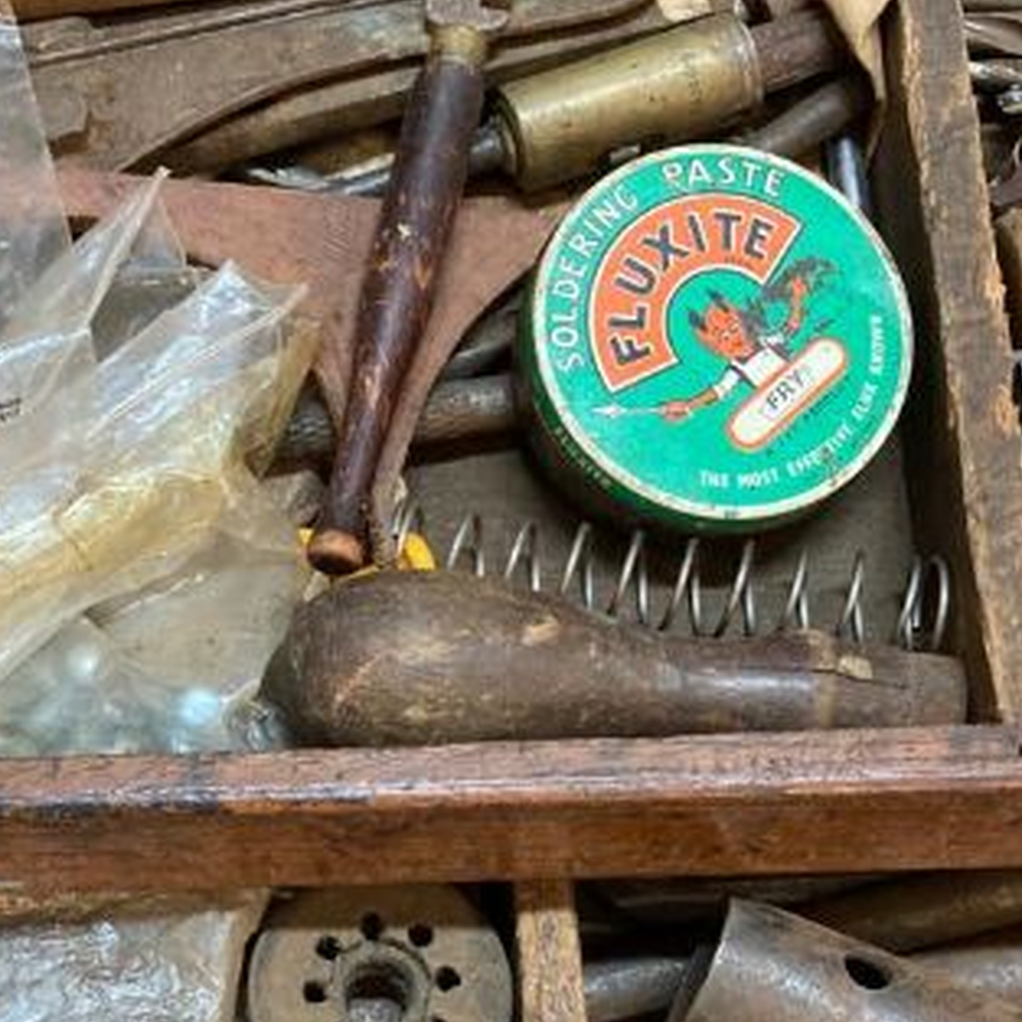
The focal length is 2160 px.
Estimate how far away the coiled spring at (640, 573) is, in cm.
40.5
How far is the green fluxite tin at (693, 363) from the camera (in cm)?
38.3
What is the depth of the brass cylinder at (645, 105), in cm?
39.7
